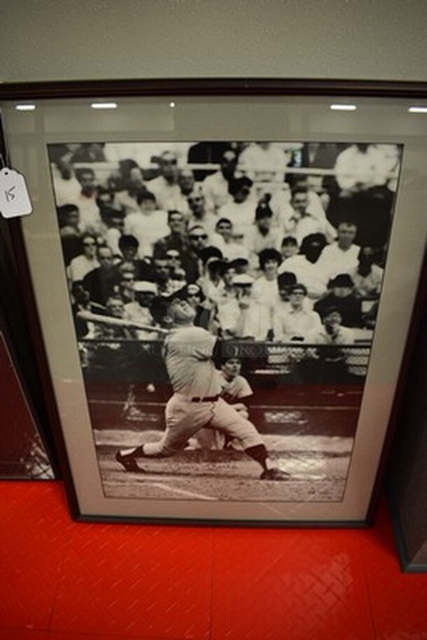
**Can you estimate how wide the black and white photograph at (224, 308) actually is?
[A] 0.80 meters
[B] 0.53 meters
[C] 0.35 meters**
B

